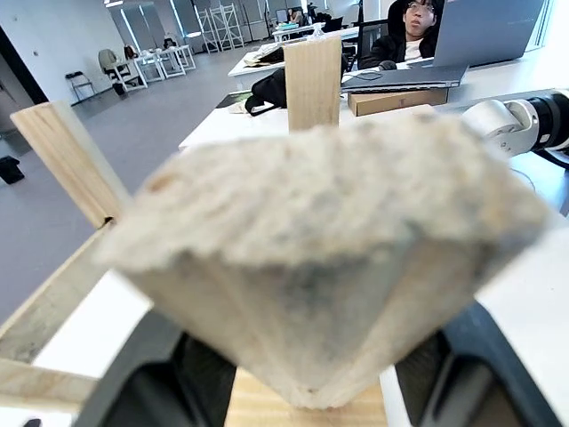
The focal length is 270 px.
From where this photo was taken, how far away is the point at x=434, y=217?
Approximately 1.5 in.

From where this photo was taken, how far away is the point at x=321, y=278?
Approximately 1.6 in.

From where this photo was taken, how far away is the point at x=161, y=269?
Approximately 1.6 in.

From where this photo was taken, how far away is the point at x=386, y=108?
Approximately 26.6 in.

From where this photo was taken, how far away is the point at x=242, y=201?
Approximately 1.7 in.

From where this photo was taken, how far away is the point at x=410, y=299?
Approximately 1.9 in.

